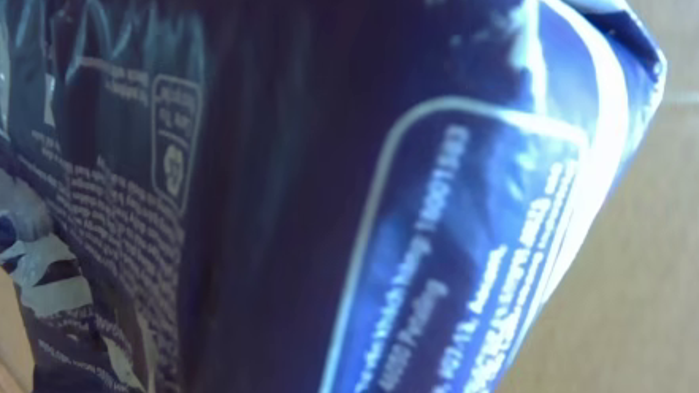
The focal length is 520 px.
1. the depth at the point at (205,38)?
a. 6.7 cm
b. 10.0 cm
a
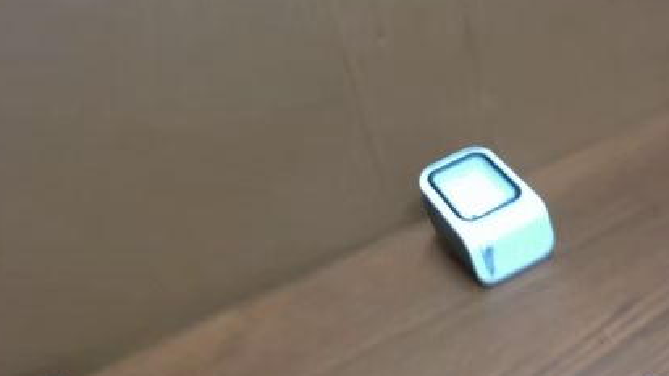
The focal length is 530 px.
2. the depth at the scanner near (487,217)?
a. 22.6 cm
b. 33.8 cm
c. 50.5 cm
c
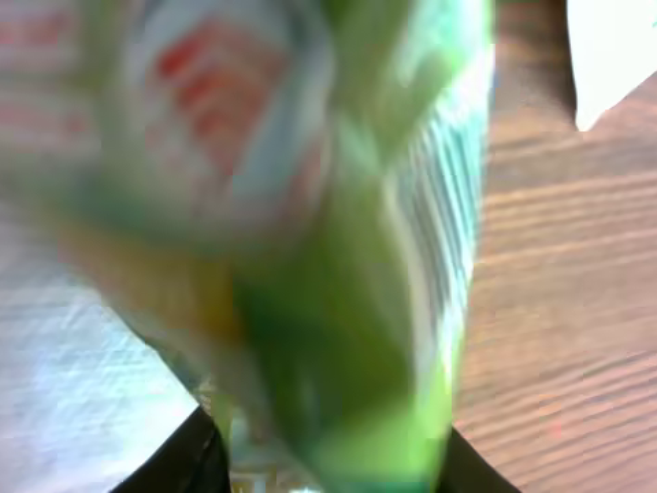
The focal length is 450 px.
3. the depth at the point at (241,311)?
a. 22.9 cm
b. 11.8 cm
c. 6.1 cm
b
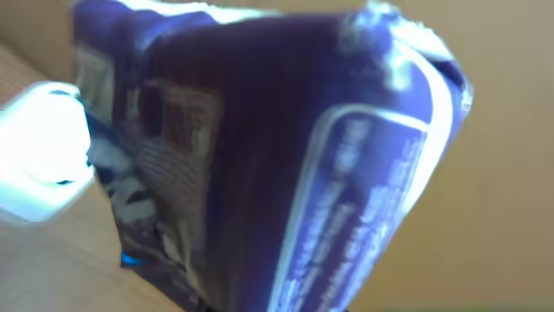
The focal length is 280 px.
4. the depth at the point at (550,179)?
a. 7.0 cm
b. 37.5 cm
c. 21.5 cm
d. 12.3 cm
b
